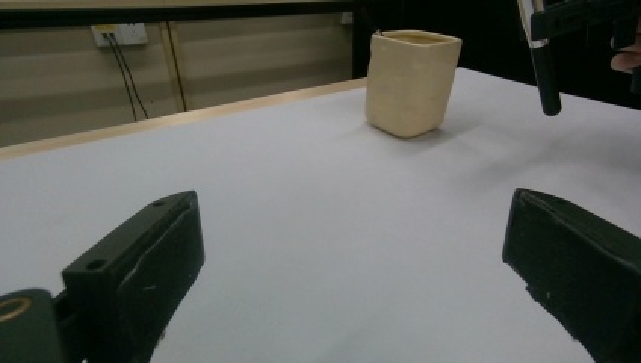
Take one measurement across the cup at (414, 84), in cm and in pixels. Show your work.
Real span ≈ 9.5 cm
Endpoints: (369, 75), (449, 91)
Apparent span = √((449 - 369)² + (91 - 75)²) = 82 px
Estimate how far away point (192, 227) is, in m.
0.081
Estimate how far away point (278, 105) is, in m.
0.480
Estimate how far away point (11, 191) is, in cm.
29.1
